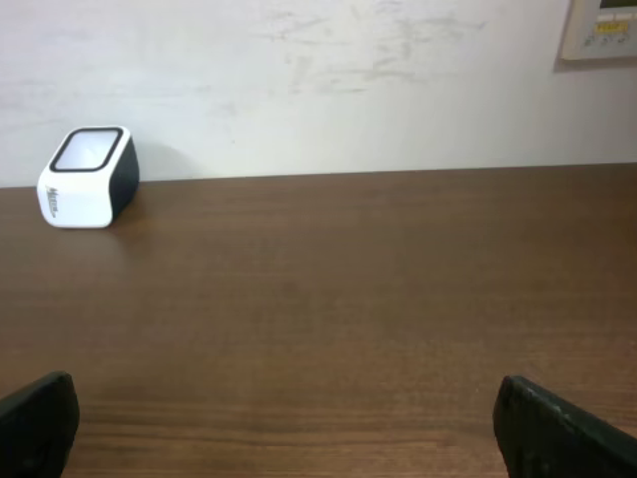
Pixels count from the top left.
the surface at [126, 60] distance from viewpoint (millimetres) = 527
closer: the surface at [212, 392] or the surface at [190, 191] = surface at [212, 392]
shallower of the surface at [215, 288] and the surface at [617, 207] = surface at [215, 288]
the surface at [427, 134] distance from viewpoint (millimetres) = 601
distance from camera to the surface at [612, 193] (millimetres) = 555
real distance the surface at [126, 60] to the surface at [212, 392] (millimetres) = 442
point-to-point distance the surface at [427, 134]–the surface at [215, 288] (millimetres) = 371
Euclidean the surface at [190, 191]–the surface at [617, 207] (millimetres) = 526
